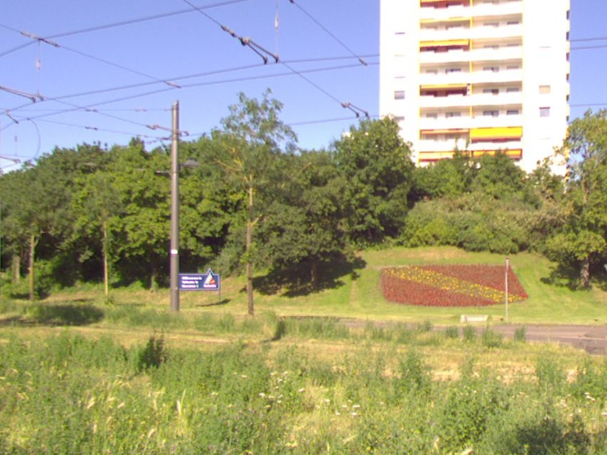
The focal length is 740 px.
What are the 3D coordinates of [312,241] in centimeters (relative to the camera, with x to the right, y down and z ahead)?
(58, 81, 4437)

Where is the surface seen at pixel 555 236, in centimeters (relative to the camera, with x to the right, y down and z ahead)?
(1808, 56, 5121)

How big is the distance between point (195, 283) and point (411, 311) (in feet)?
46.0

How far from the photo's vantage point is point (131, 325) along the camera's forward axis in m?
24.1

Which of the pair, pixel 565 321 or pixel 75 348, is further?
pixel 565 321

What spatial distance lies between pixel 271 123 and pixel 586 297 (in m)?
27.7

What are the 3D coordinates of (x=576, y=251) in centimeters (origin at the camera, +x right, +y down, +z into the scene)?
(1626, 136, 4223)

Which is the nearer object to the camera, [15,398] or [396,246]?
[15,398]

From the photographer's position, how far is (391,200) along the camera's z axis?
53.9 m

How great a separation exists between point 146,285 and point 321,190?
2237 cm

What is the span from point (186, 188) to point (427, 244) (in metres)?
18.4

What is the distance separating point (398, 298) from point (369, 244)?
10.7 m

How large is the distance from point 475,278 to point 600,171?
1047cm

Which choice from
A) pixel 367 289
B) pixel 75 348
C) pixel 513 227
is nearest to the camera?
pixel 75 348

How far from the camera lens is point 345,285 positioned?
159 feet

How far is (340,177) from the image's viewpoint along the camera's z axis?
52596 millimetres

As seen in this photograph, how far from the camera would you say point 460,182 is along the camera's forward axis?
205ft

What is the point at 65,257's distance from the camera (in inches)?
3044

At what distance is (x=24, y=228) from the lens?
41.3 m

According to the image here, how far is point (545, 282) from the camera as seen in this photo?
46705 mm

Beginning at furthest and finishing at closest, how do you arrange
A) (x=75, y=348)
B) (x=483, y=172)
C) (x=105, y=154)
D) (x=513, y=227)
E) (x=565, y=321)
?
1. (x=105, y=154)
2. (x=483, y=172)
3. (x=513, y=227)
4. (x=565, y=321)
5. (x=75, y=348)

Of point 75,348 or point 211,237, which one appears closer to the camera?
point 75,348

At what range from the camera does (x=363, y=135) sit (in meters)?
54.5
